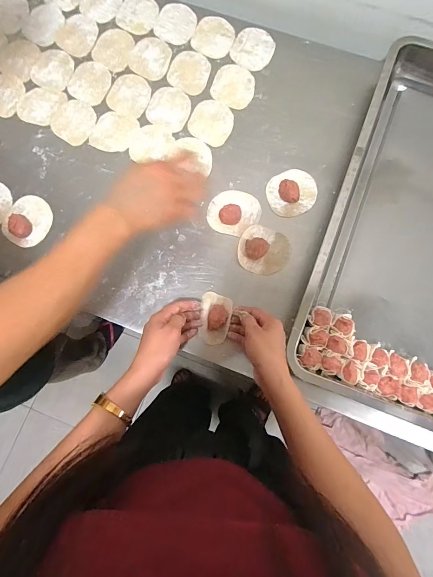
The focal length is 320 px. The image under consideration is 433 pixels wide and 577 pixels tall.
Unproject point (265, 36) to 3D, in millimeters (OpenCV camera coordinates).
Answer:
(90, -461, 593)

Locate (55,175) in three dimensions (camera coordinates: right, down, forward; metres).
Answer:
(-0.275, -0.193, 0.554)

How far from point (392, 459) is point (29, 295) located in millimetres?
1270

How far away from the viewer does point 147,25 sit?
1.967 feet

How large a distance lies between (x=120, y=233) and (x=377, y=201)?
0.420 m

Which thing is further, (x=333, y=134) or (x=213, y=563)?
(x=333, y=134)

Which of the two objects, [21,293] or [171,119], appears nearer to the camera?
[21,293]

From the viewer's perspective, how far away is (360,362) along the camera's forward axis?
45.6 cm

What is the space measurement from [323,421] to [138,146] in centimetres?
107.4

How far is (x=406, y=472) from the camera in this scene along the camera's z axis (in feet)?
3.624

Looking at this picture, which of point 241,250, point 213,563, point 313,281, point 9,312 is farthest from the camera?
point 241,250

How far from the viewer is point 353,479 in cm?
32.5

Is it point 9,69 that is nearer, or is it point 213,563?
point 213,563

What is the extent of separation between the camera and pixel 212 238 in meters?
0.528

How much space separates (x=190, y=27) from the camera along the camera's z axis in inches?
23.50

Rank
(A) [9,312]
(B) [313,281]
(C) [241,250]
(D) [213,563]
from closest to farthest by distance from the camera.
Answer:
(D) [213,563] → (A) [9,312] → (B) [313,281] → (C) [241,250]

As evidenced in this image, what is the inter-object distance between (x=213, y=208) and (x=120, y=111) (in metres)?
0.243

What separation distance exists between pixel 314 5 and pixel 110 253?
73.0 cm

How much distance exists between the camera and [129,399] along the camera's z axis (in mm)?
381

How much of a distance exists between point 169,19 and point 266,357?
0.635m

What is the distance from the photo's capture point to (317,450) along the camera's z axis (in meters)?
0.343

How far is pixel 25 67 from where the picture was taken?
0.587 meters

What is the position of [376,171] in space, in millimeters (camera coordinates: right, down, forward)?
(267, -196, 542)
